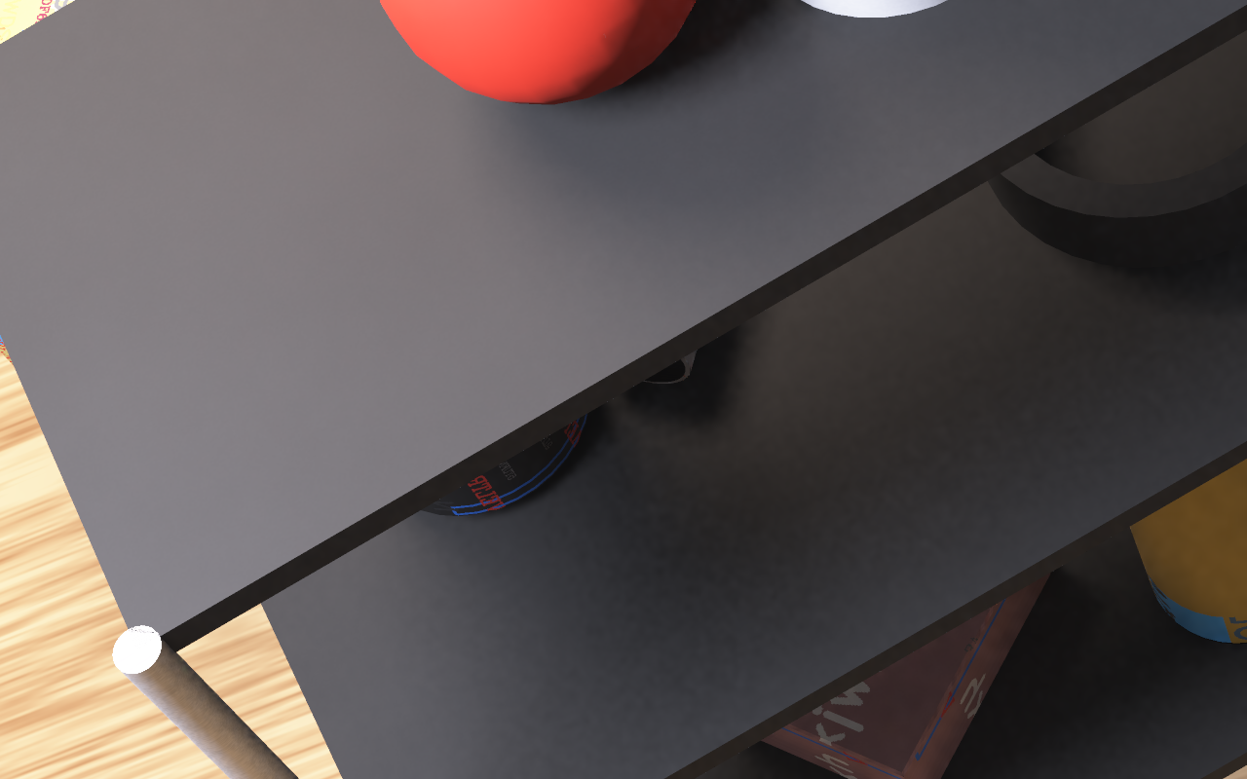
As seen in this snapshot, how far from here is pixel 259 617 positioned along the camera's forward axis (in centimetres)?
106.1

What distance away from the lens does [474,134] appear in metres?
0.71

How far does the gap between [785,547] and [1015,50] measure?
0.18 meters

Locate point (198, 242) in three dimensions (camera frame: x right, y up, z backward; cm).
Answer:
(-9.1, 3.1, -71.5)

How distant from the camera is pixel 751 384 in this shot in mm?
849

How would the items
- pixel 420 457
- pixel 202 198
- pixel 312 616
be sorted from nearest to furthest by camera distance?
pixel 420 457 → pixel 202 198 → pixel 312 616

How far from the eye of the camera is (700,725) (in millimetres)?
807

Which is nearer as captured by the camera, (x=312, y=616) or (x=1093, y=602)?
(x=312, y=616)

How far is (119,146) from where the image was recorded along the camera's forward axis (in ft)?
2.41

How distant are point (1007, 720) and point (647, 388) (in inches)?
6.88

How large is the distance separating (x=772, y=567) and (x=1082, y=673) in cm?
17.3

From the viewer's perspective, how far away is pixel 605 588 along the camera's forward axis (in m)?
0.83

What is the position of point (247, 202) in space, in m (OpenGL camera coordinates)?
(-0.080, 0.040, -0.716)

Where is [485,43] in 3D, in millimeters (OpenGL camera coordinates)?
(-27, 69, -664)

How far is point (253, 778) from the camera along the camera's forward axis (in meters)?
0.71

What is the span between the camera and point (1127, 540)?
38.47 inches

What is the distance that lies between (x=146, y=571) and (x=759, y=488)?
8.00 inches

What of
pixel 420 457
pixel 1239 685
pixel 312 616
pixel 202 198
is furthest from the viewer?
pixel 1239 685

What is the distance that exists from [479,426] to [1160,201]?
0.22m

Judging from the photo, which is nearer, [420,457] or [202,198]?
[420,457]

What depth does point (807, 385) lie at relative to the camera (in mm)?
844

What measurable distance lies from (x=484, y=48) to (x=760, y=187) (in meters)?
0.06
